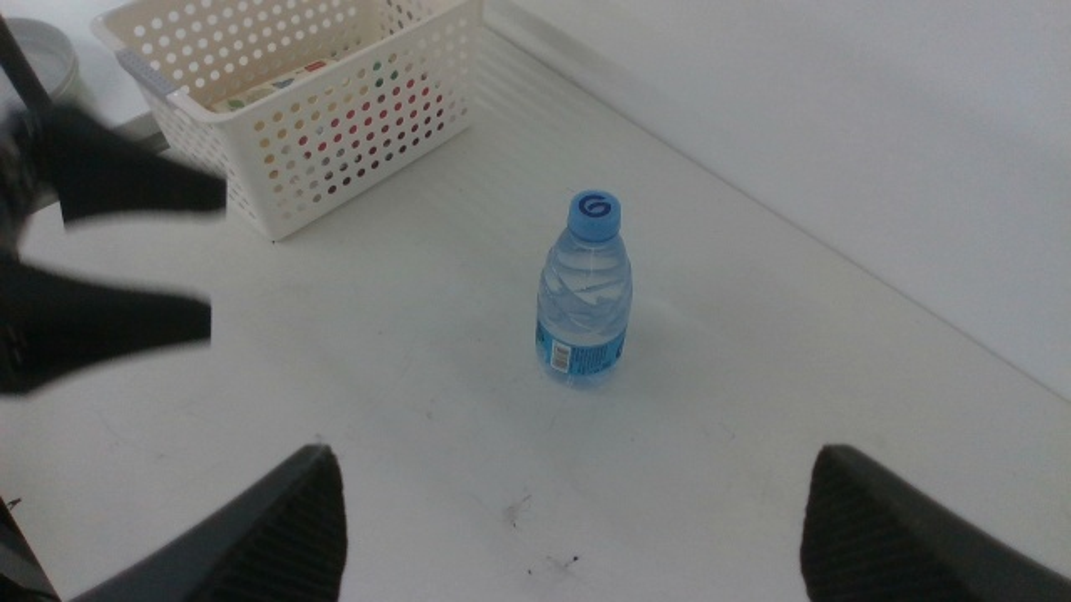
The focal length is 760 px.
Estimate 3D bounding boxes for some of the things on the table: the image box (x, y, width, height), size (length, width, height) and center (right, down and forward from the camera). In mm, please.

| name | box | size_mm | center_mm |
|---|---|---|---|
| clear plastic water bottle | [536, 191, 97, 195] | [60, 38, 172] | [32, 4, 510] |

